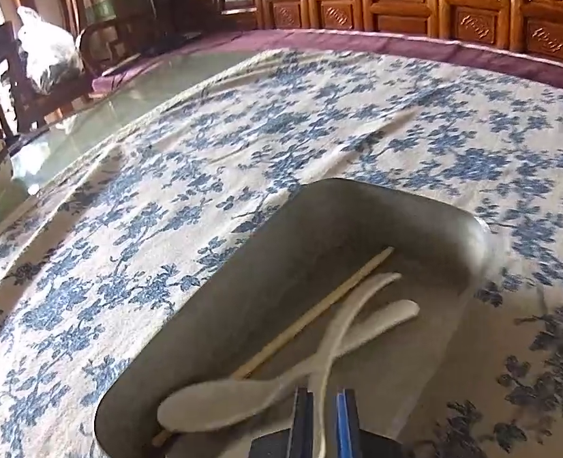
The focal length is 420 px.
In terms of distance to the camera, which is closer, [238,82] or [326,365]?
[326,365]

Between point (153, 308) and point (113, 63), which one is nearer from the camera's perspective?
point (153, 308)

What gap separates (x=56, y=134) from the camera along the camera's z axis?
709mm

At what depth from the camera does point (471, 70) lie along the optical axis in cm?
55.2

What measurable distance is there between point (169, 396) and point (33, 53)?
194.8 cm

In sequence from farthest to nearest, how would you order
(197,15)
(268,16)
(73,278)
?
1. (197,15)
2. (268,16)
3. (73,278)

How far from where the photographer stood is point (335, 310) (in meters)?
0.252

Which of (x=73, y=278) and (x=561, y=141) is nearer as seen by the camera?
(x=73, y=278)

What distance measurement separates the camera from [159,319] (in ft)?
0.916

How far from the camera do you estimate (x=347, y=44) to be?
45.52 inches

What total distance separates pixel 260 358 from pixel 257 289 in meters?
0.042

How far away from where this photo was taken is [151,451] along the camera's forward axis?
194 mm

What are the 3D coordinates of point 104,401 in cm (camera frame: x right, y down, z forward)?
(-8.4, 7.6, 17.0)

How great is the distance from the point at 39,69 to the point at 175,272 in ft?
5.769

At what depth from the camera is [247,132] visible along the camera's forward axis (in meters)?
0.487

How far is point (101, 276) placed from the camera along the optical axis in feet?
1.090

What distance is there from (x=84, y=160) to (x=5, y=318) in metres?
0.284

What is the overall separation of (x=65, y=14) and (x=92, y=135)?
1.536m

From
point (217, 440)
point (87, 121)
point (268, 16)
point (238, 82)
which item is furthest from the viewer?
point (268, 16)

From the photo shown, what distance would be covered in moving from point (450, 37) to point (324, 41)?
0.386 meters

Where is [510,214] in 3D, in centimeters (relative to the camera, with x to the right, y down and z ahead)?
(17.6, -1.7, 29.3)

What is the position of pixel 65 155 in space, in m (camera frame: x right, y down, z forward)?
(-0.341, -0.126, 0.596)

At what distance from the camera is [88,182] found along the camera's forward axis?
1.523 feet
